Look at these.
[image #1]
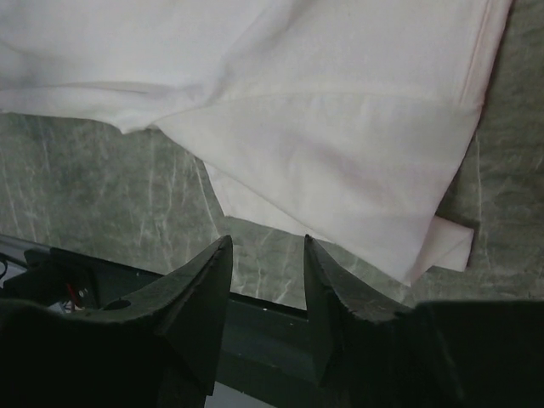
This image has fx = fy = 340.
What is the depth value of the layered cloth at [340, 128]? The layered cloth at [340, 128] sits about 0.205 meters away.
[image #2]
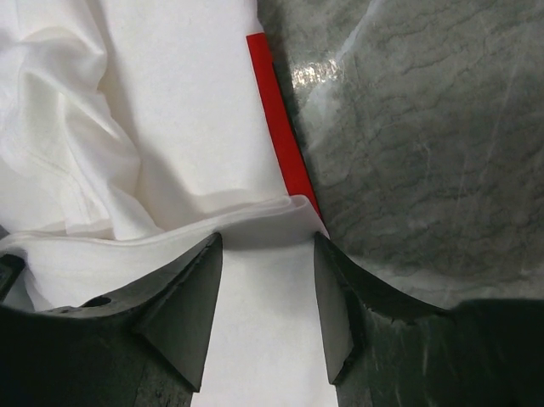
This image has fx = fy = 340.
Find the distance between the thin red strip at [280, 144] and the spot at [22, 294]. 0.243 meters or so.
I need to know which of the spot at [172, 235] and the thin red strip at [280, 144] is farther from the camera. The spot at [172, 235] is further.
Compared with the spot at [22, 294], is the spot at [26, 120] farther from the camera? nope
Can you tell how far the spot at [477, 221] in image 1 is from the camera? Roughly 0.182 meters from the viewpoint.
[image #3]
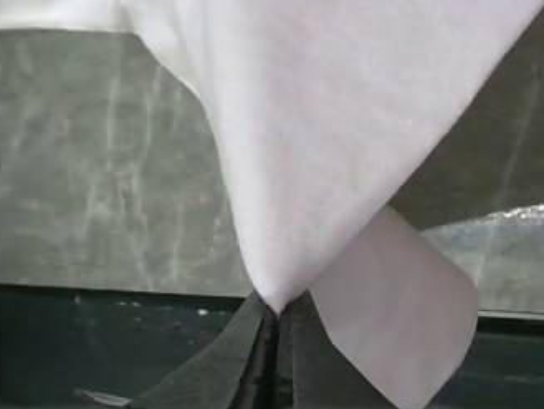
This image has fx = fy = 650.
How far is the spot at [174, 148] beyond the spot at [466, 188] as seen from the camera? Around 0.085 meters, I think.
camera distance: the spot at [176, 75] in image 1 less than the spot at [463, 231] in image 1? nope
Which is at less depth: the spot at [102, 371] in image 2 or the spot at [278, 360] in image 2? The spot at [102, 371] in image 2.
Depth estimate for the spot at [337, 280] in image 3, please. 0.158 meters from the camera.
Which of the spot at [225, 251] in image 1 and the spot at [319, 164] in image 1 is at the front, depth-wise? That's the spot at [225, 251] in image 1.
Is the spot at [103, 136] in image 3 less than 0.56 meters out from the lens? yep
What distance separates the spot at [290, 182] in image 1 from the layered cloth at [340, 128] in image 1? The distance is about 0.050 meters.
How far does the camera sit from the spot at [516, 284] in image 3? Its depth is about 0.245 meters.
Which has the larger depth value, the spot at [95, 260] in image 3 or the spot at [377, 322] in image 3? I'd go with the spot at [95, 260] in image 3.
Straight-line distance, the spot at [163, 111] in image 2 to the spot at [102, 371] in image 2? That's roughly 0.123 meters.
